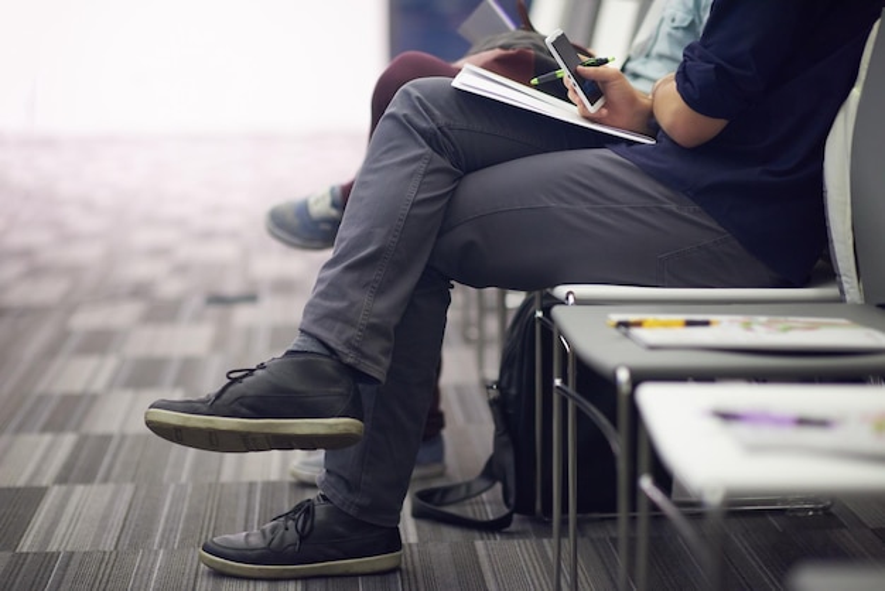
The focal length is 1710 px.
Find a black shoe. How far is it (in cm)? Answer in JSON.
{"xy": [269, 410], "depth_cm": 223.8}
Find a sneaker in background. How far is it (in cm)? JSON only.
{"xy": [420, 471], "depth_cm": 290.9}
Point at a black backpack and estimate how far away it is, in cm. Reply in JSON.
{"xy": [522, 437], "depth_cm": 263.8}
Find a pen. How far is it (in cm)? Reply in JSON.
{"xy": [771, 419], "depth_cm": 165.7}
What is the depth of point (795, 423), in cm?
164.4
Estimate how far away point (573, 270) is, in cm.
231.0
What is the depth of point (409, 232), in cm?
228.5
